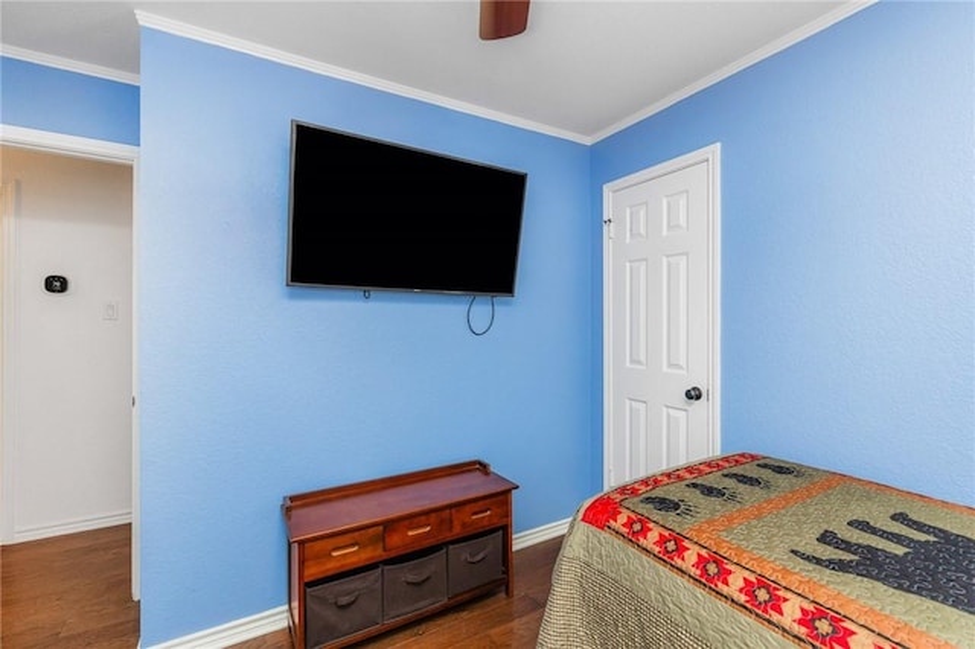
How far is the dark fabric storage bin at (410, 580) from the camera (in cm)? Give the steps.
Endpoints: (445, 548), (384, 620)
True size ≈ 40.7 cm
Size in the image = √((445 - 384)² + (620 - 548)²) = 94 px
Focal length ≈ 440 px
Distance = focal length · true size / size in the image = 440 · 40.7 / 94 = 190.5 cm
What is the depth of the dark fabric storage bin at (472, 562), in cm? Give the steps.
Endpoints: (501, 530), (448, 596)
True size ≈ 39.8 cm
Size in the image = √((501 - 448)² + (596 - 530)²) = 85 px
Distance = focal length · true size / size in the image = 440 · 39.8 / 85 = 206.0 cm
